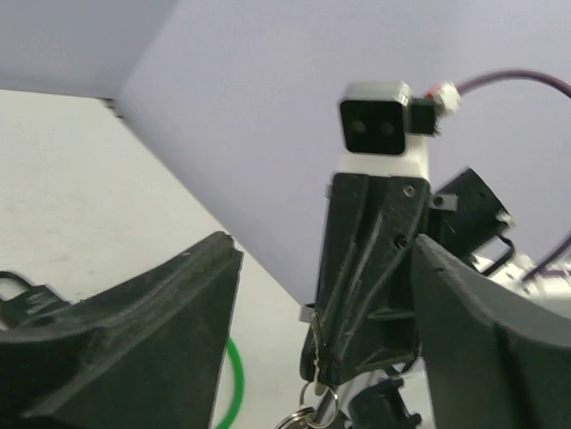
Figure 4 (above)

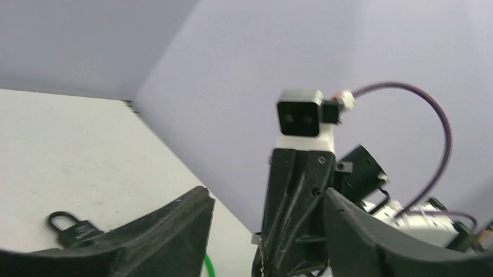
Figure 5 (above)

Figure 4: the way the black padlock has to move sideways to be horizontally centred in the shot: right.
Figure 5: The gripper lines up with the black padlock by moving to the left.
